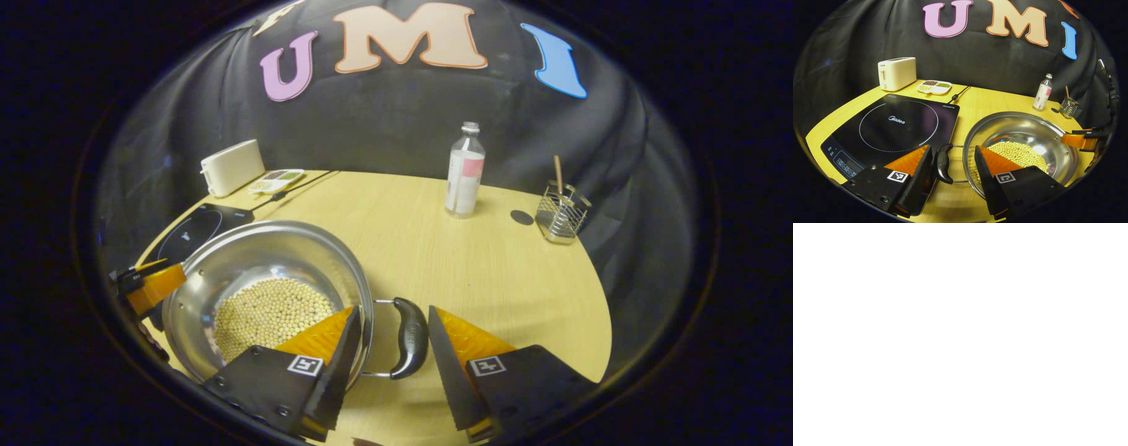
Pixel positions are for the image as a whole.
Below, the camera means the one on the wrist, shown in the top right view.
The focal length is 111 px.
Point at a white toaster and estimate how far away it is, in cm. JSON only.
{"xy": [897, 73], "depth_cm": 46.2}
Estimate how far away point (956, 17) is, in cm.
43.7
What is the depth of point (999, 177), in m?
0.06
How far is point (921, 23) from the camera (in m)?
0.51
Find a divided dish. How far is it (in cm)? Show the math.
Location: (933, 87)
Edge pixels: (918, 85), (950, 88)
Apparent size = √((950 − 918)² + (88 − 85)²) = 32 px
Real size ≈ 16.5 cm
Distance = focal length × real size ÷ apparent size = 111 × 16.5 ÷ 32 = 57.2 cm
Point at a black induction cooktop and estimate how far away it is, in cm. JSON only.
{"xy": [892, 126], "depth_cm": 21.2}
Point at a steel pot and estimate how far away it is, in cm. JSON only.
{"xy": [1009, 115], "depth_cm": 22.4}
